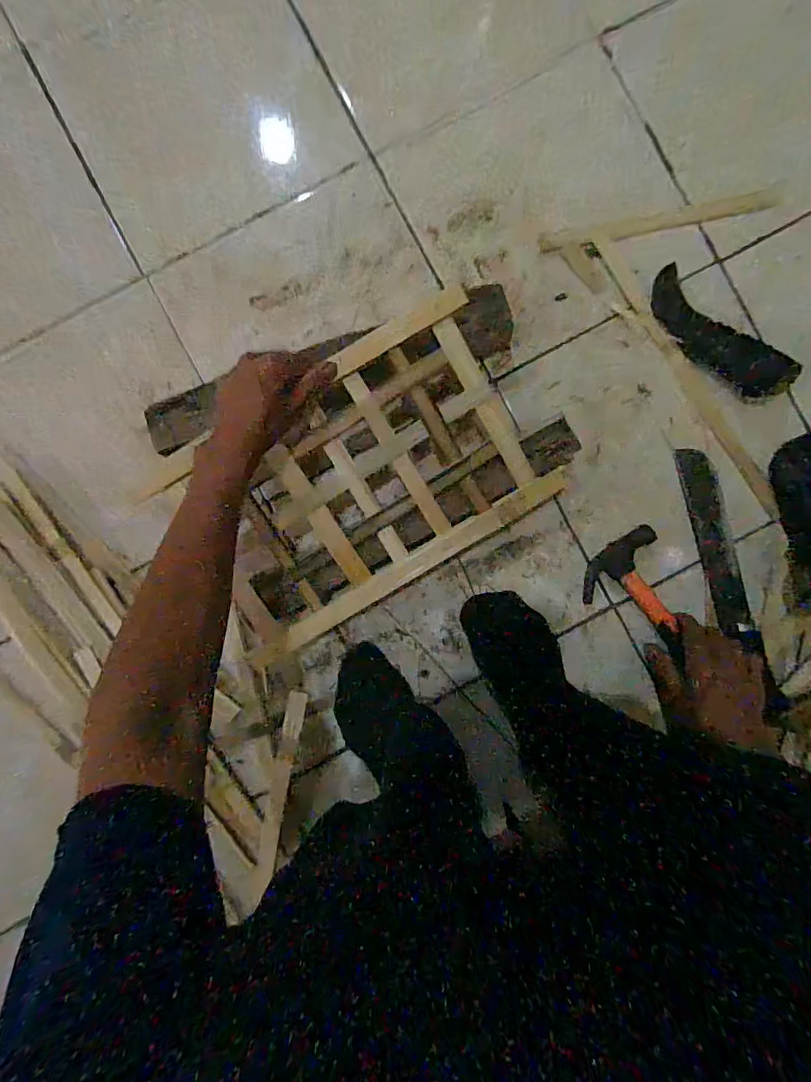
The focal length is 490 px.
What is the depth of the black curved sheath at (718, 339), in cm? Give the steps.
Edge pixels: (654, 279), (789, 388)
Actual size ≈ 19.3 cm
Size in the image = √((789 - 654)² + (388 - 279)²) = 174 px
Depth = focal length × actual size / size in the image = 490 × 19.3 / 174 = 54.4 cm
